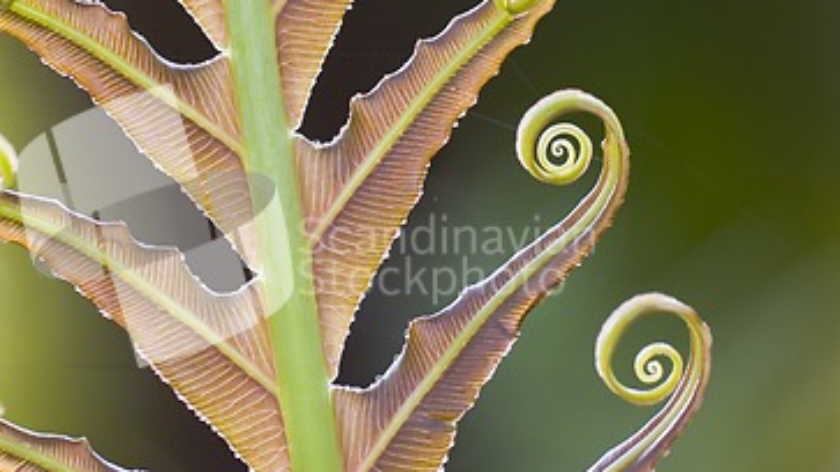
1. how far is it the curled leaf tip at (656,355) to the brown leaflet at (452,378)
30 mm.
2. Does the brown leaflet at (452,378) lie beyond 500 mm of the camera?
No.
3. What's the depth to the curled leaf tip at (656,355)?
261 mm.
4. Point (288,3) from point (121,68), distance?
21 mm.
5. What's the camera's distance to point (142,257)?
238 mm.
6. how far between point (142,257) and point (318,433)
27 mm.
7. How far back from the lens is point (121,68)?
240 mm.
